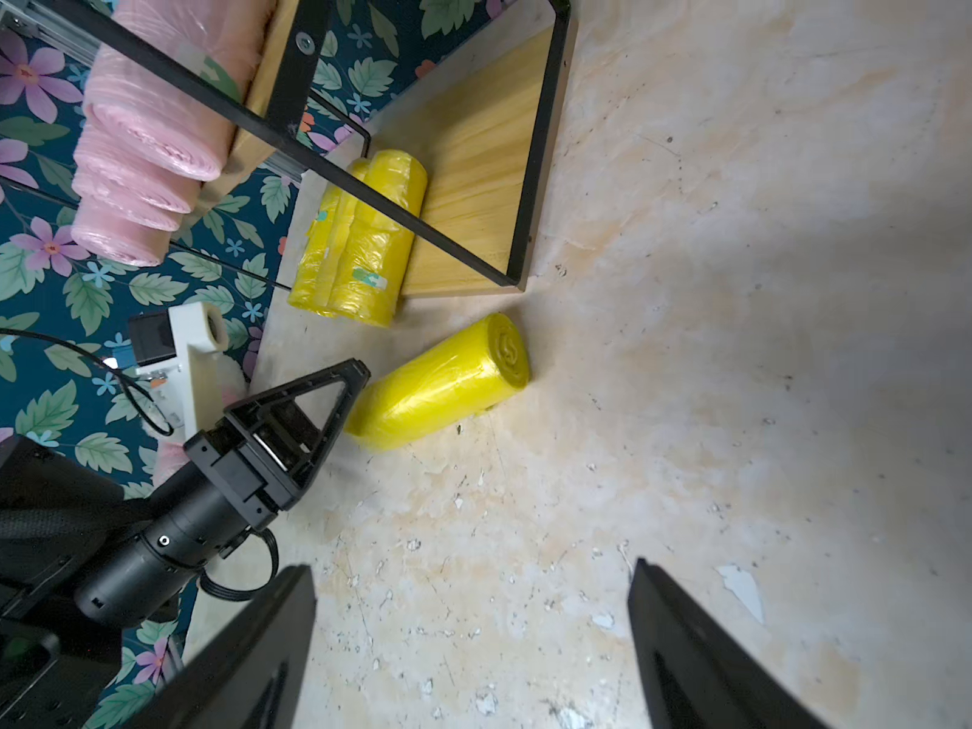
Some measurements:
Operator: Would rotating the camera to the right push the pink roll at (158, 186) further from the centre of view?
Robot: yes
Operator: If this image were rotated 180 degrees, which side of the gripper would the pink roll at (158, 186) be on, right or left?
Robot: right
